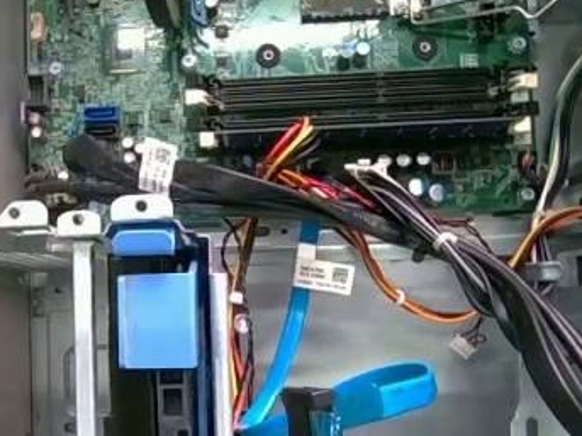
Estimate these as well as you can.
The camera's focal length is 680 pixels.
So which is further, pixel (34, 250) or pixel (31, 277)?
pixel (31, 277)
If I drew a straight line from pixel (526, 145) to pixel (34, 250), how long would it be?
0.236 m
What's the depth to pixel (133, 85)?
0.332 m
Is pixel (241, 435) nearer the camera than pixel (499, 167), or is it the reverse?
pixel (241, 435)
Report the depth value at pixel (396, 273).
0.341 m
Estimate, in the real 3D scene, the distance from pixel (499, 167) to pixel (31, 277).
0.234 m
